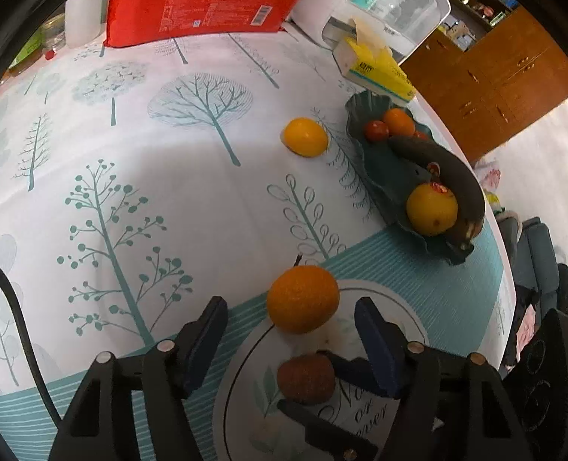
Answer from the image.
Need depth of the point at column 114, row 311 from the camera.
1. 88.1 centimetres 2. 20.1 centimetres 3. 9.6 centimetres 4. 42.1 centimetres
3
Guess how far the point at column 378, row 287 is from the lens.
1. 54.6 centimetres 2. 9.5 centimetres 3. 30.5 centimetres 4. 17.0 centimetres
4
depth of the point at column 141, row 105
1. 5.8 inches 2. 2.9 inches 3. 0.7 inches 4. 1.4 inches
1
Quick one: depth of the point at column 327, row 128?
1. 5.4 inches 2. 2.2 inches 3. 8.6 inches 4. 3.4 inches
3
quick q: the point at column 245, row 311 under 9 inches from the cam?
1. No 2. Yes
2
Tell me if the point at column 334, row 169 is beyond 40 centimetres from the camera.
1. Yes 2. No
2
